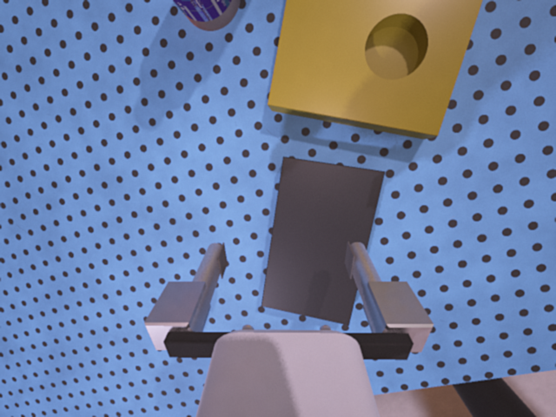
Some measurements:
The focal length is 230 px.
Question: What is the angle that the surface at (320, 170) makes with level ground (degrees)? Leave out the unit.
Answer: 0

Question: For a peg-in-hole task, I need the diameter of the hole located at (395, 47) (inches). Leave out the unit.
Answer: 1.8

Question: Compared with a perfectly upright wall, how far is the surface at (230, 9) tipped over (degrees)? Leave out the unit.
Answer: 0

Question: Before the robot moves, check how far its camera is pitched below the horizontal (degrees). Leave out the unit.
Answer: 77

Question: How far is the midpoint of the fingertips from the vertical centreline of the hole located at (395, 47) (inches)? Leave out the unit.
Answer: 6.8

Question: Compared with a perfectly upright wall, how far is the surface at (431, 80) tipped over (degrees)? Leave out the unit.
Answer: 90

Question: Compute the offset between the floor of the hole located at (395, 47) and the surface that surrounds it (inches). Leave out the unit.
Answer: 0.7

